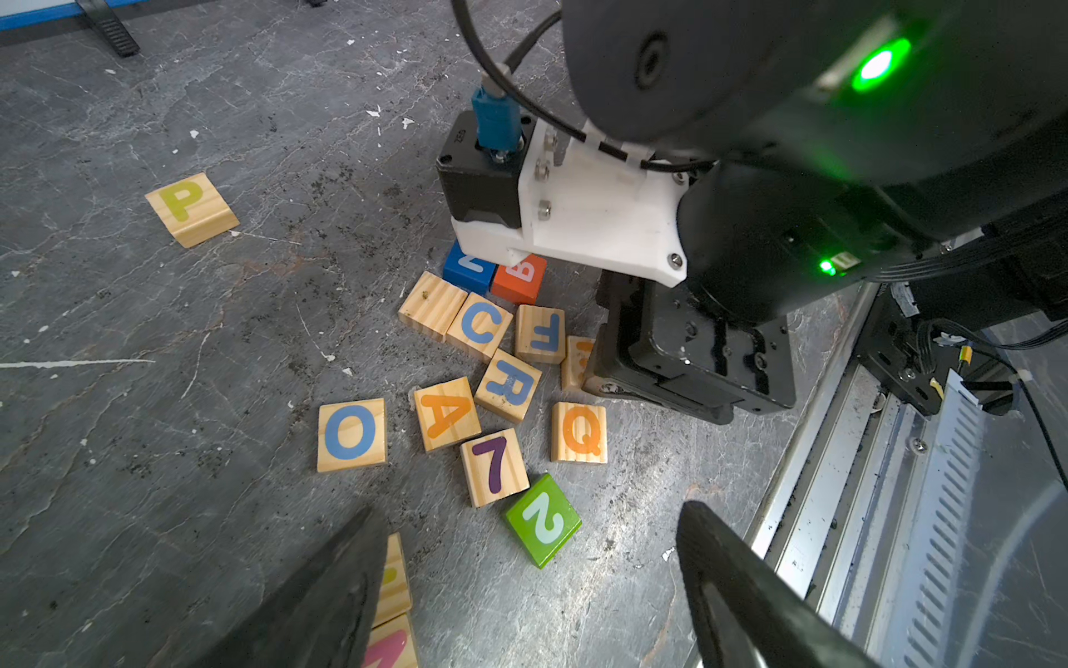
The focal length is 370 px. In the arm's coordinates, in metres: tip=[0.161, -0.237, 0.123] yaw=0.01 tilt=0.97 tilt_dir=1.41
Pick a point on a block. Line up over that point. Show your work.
Block: pixel (445, 413)
Spot straight below the gripper: (482, 527)
Error right in the picture ≈ -0.025 m
Error up in the picture ≈ 0.049 m
Picture right, in the arm's axes = (cos(yaw), sin(yaw)) = (cos(0.01), sin(0.01)) = (1.000, 0.010)
Picture up, in the arm's axes = (-sin(yaw), cos(yaw)) = (-0.010, 1.000)
Move = error right × picture right + error up × picture up = -0.025 × (1.000, 0.010) + 0.049 × (-0.010, 1.000) = (-0.025, 0.049) m
New position = tip + move = (0.161, -0.237) + (-0.025, 0.049) = (0.136, -0.188) m
Distance to move = √((-0.025)² + 0.049²) = 0.055 m
Lined up before the move (within 0.02 m)? 0.055 ≥ 0.02, so no
